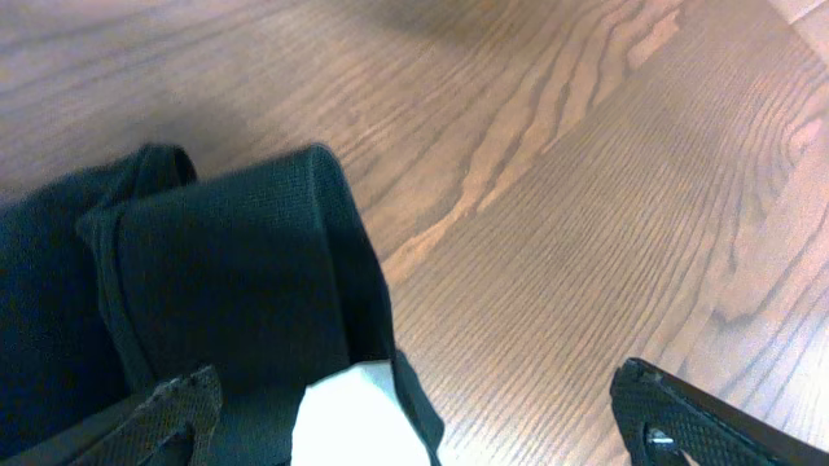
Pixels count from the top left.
Does the TCP fall short of the black garment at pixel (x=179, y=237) after 1 inch along its heading?
Answer: Yes.
Must the end effector translate rightward to align with the black garment?
Answer: No.
